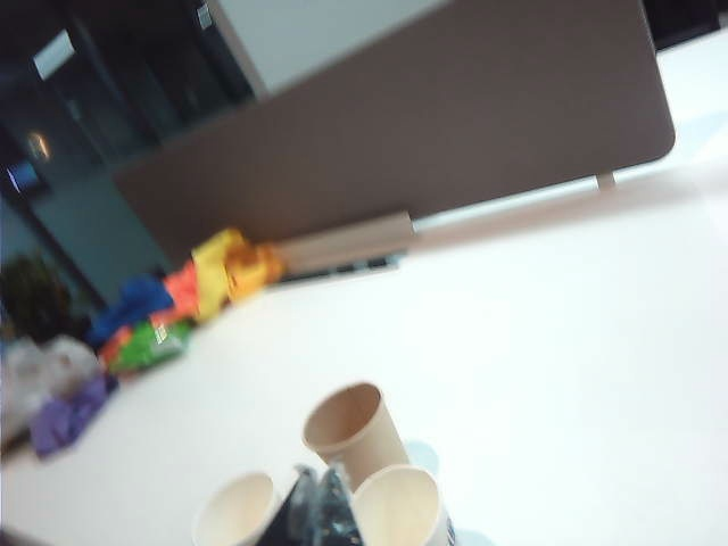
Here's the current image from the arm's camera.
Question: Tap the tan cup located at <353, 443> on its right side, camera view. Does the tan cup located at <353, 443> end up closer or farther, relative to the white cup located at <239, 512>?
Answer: Closer.

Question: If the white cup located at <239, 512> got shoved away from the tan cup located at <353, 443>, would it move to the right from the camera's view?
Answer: No.

